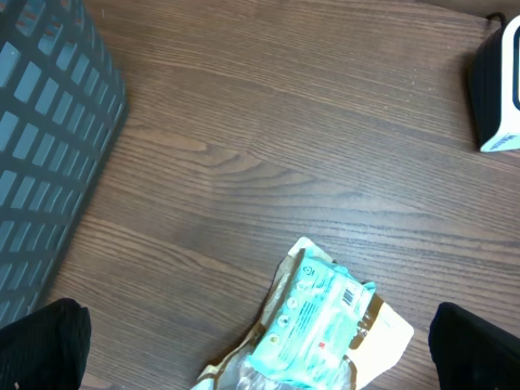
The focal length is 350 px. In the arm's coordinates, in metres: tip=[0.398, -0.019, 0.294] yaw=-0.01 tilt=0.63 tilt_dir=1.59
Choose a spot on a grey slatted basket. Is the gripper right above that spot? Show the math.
Grey slatted basket: at (16, 109)
Where the gripper would land: (256, 273)
Offset right in the picture ≈ -0.160 m
Offset up in the picture ≈ 0.112 m
Picture right, in the arm's axes = (cos(yaw), sin(yaw)) = (cos(-0.01), sin(-0.01)) = (1.000, -0.010)
Picture up, in the arm's axes = (-sin(yaw), cos(yaw)) = (0.010, 1.000)
Move = offset right × picture right + offset up × picture up = -0.160 × (1.000, -0.010) + 0.112 × (0.010, 1.000) = (-0.159, 0.114) m
Goal = tip + move = (0.398, -0.019) + (-0.159, 0.114) = (0.239, 0.095) m
Length of the move = √((-0.159)² + 0.114²) = 0.196 m
Lined up (within 0.02 m)? 0.196 ≥ 0.02, so no
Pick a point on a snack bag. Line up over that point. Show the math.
Snack bag: at (329, 336)
Where the gripper would land: (256, 273)
Offset right in the picture ≈ 0.071 m
Offset up in the picture ≈ -0.055 m
Picture right, in the arm's axes = (cos(yaw), sin(yaw)) = (cos(-0.01), sin(-0.01)) = (1.000, -0.010)
Picture up, in the arm's axes = (-sin(yaw), cos(yaw)) = (0.010, 1.000)
Move = offset right × picture right + offset up × picture up = 0.071 × (1.000, -0.010) + (-0.055) × (0.010, 1.000) = (0.070, -0.056) m
Goal = tip + move = (0.398, -0.019) + (0.070, -0.056) = (0.468, -0.075) m
Length of the move = √(0.070² + (-0.056)²) = 0.090 m
Lined up already (within 0.02 m)? 0.090 ≥ 0.02, so no
